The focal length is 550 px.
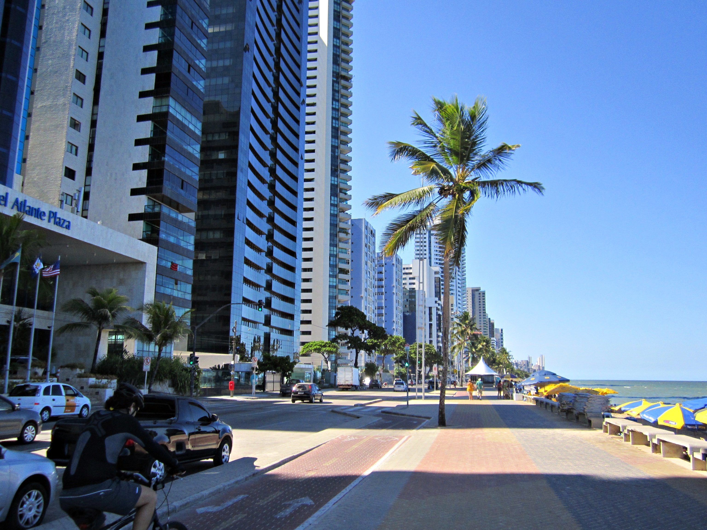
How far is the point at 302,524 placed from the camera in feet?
22.8

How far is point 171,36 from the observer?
5888 centimetres

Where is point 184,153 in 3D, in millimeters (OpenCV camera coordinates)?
(-18057, -11935, 58531)

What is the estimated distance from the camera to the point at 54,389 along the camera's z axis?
20.5m

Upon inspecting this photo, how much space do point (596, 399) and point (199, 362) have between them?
56691mm

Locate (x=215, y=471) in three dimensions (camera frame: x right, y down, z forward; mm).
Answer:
(-2564, 3848, 10219)

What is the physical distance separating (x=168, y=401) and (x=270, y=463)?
2.39 meters

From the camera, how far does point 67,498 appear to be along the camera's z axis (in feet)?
13.6

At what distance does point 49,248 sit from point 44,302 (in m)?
5.46

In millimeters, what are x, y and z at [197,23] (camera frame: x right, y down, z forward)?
(-17766, -27492, 62250)

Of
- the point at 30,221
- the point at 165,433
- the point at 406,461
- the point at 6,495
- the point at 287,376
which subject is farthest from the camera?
the point at 287,376

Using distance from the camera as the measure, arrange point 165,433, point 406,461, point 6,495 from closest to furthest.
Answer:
point 6,495 → point 165,433 → point 406,461

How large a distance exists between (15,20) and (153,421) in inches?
2036

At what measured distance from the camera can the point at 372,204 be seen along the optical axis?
2159 cm

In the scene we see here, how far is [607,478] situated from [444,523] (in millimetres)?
4716

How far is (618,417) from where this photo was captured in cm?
1980

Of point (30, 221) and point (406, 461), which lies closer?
point (406, 461)

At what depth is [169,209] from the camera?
187ft

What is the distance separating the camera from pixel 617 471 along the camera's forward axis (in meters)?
10.8

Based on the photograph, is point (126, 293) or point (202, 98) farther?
point (202, 98)

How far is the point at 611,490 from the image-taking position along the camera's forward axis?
9078mm

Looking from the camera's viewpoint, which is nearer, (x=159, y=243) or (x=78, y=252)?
(x=78, y=252)

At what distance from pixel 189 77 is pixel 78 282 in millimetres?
26958
